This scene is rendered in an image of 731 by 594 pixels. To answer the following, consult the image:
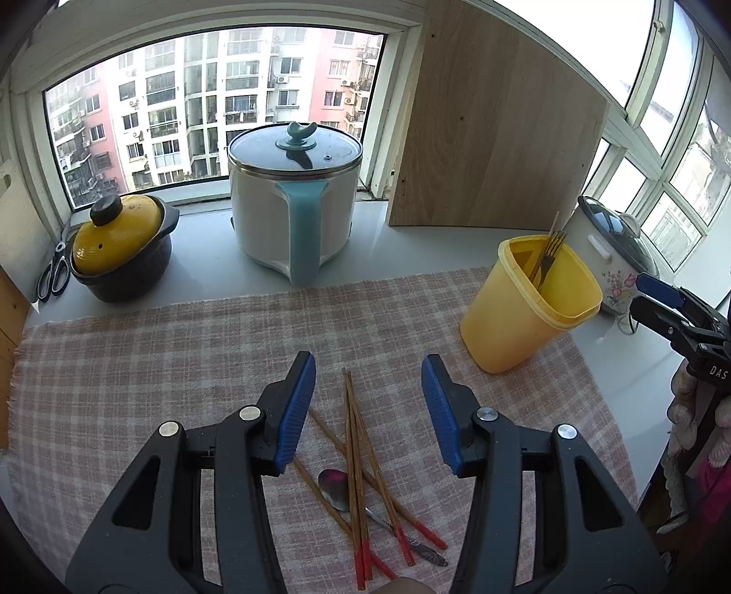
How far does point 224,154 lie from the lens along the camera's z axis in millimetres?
416

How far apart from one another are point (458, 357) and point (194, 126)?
1.788 ft

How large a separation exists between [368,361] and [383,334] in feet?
0.132

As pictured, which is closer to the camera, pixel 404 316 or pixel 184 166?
pixel 404 316

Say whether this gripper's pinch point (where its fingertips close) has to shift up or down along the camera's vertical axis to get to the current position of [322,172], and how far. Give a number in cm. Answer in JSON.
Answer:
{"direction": "up", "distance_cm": 15.3}

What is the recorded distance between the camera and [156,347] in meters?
0.254

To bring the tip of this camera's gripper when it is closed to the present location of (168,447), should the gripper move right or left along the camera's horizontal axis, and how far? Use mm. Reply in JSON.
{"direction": "left", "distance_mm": 54}

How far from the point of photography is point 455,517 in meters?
0.202

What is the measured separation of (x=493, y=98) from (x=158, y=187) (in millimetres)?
616

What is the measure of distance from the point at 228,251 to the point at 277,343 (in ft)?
0.567

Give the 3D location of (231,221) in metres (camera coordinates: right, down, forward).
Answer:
(-0.213, -0.106, 0.400)

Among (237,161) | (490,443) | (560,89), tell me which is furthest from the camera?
(560,89)

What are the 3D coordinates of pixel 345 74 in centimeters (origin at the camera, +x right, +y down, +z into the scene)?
(-3.6, -36.1, 37.4)

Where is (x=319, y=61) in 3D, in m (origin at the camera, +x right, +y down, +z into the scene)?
(-0.076, -0.368, 0.342)

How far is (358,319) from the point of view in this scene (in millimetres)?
339

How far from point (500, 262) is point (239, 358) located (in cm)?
29.3

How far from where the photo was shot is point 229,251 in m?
0.372

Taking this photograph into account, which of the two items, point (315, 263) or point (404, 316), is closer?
point (315, 263)

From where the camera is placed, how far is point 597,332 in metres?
0.414

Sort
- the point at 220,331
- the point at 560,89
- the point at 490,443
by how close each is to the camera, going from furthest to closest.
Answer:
1. the point at 560,89
2. the point at 220,331
3. the point at 490,443

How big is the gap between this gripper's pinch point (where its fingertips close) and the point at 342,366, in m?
0.175

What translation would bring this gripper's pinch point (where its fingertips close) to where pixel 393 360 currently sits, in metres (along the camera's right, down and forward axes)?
(0.030, 0.047, 0.181)

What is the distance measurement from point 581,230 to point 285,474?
63.2 cm

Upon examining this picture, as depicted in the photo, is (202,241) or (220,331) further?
(202,241)

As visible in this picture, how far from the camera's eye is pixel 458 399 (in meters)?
0.084

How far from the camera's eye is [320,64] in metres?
0.347

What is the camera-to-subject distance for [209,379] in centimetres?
25.2
